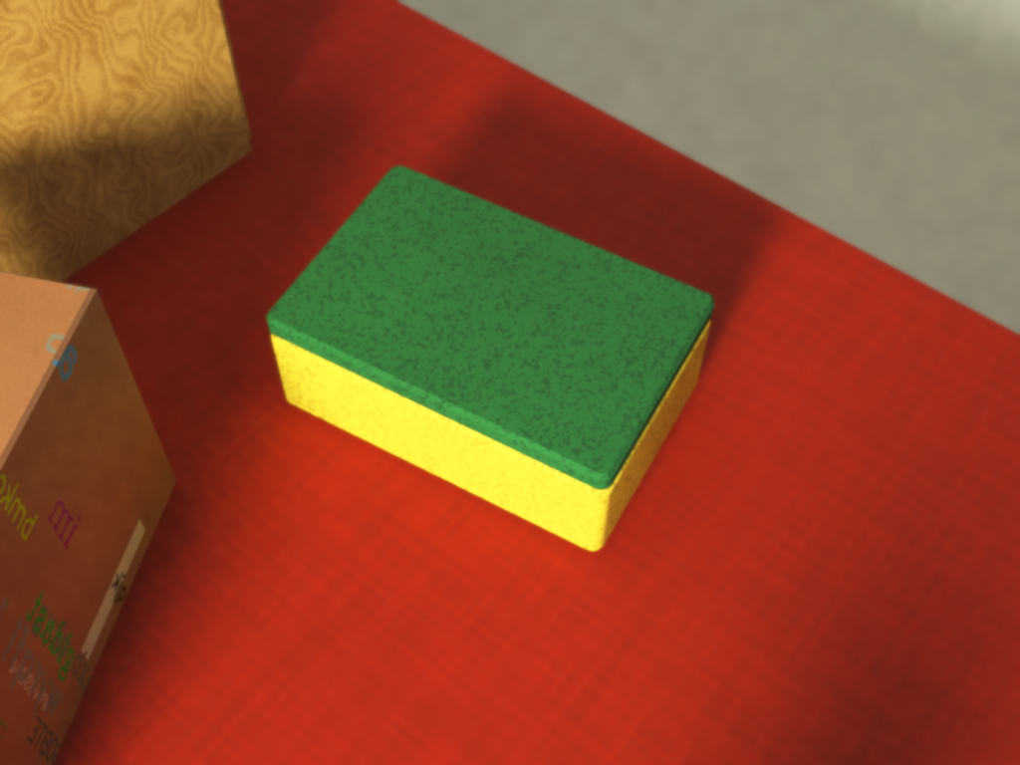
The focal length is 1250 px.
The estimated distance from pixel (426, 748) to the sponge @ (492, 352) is 0.09 meters.
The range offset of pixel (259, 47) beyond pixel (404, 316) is 0.10 meters.
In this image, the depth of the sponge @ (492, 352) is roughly 0.28 meters.
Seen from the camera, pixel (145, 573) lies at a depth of 0.28 meters.
